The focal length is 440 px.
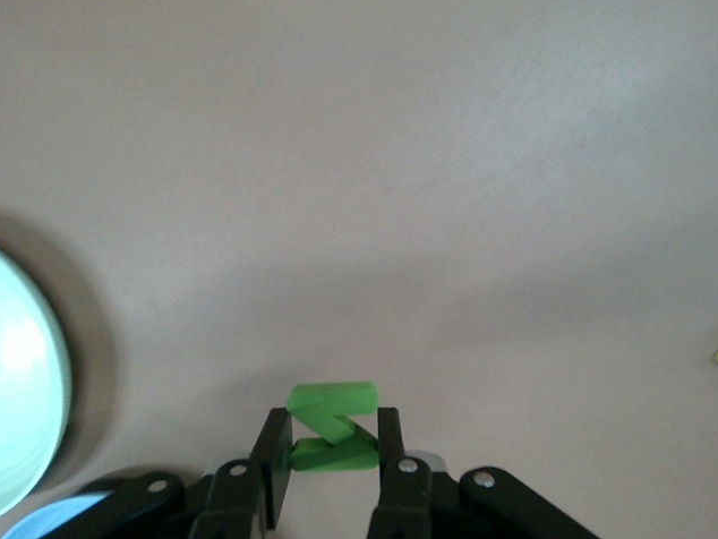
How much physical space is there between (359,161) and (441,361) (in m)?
0.125

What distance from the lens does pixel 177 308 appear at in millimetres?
271

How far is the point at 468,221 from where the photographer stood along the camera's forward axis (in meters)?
0.245

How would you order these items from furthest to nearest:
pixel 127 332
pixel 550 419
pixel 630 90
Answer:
pixel 127 332 > pixel 550 419 > pixel 630 90

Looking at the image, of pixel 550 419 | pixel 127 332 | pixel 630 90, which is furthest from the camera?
pixel 127 332

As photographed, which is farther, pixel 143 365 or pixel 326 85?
pixel 143 365

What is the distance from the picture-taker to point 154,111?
0.258 meters

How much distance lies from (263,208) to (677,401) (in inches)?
10.25

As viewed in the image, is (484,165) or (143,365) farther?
(143,365)

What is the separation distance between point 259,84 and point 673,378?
0.940 feet

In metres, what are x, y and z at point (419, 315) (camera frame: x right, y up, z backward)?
(0.035, -0.027, -0.254)

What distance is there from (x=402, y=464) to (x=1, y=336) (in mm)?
291

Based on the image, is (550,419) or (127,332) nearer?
(550,419)

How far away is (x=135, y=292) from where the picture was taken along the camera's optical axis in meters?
0.273

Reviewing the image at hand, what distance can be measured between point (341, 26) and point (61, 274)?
22.9cm

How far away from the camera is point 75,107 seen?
26.3cm

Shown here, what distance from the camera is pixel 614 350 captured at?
244 millimetres

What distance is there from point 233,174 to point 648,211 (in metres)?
0.232

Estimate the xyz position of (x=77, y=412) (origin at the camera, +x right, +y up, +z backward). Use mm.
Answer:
(-185, -94, -287)

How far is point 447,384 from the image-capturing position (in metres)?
0.257

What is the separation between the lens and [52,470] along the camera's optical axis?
0.294 metres

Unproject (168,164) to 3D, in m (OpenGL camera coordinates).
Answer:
(-0.114, 0.062, -0.261)

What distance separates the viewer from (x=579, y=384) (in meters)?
0.248
